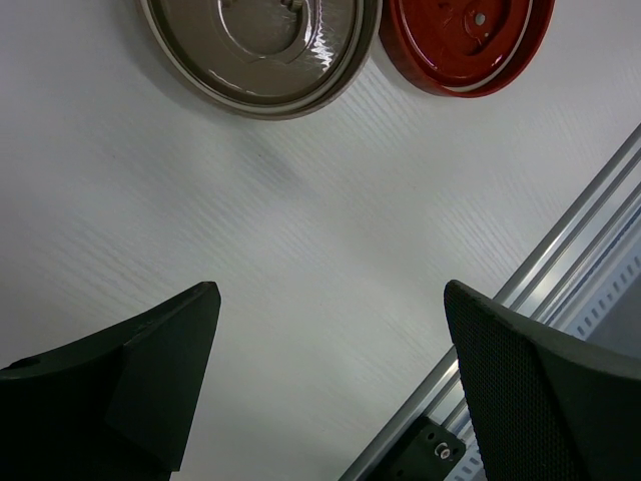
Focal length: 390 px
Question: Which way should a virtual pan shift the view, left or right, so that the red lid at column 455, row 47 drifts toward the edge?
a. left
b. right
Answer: a

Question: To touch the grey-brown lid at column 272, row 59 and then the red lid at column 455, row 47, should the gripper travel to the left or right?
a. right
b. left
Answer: a

